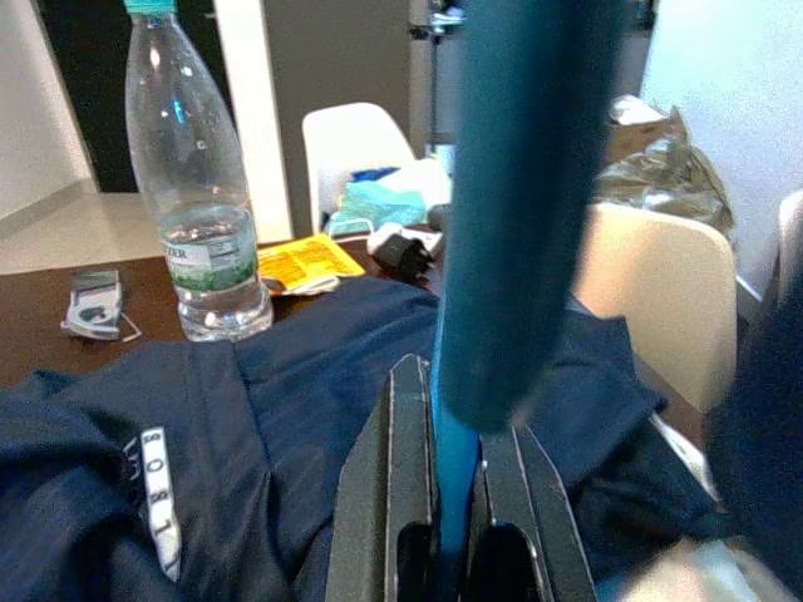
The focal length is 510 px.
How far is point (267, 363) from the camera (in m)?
0.300
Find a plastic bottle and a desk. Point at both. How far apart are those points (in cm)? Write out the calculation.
Plastic bottle: pixel (195, 213), depth ≈ 33.5 cm
Desk: pixel (50, 353), depth ≈ 42.3 cm
Offset across the image ≈ 18.6 cm
Depth offset = 42.3 − 33.5 = 8.8 cm
Total distance = √(offset across the image² + depth offset²) = √(18.6² + 8.8²) = 20.6 cm
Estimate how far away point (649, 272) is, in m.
0.628
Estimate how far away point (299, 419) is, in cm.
26.0
